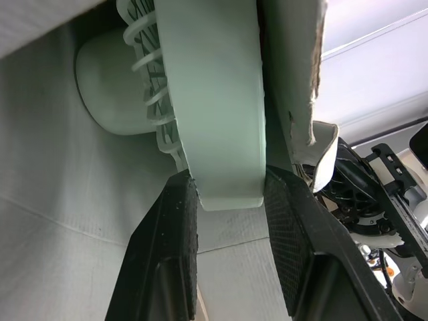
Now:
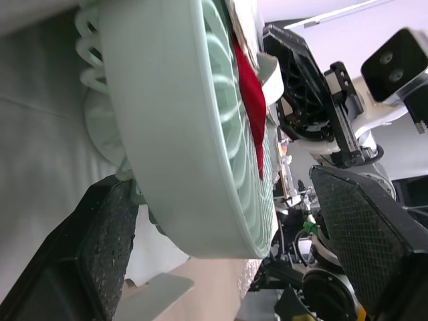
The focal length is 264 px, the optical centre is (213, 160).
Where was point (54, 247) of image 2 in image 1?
on the gripper
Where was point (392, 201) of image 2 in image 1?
on the gripper
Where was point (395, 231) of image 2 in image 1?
on the gripper
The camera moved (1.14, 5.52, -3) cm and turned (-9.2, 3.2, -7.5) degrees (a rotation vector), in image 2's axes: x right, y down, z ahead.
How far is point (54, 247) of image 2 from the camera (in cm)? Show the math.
In image 1: it moves with the camera, so can't triangulate
Depth by eye ≈ 5.8 cm
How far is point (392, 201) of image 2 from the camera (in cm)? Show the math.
In image 1: it moves with the camera, so can't triangulate
Depth by eye ≈ 6.6 cm
